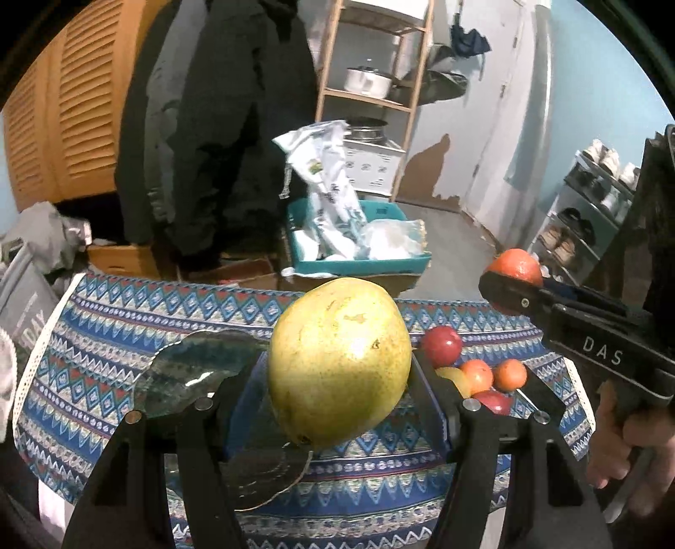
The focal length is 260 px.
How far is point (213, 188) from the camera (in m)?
0.515
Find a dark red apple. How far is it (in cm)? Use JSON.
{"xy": [495, 401], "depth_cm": 29.9}
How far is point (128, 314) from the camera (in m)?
0.350
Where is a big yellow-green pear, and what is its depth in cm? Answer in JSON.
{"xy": [341, 351], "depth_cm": 8.6}
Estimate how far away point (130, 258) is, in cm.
67.2
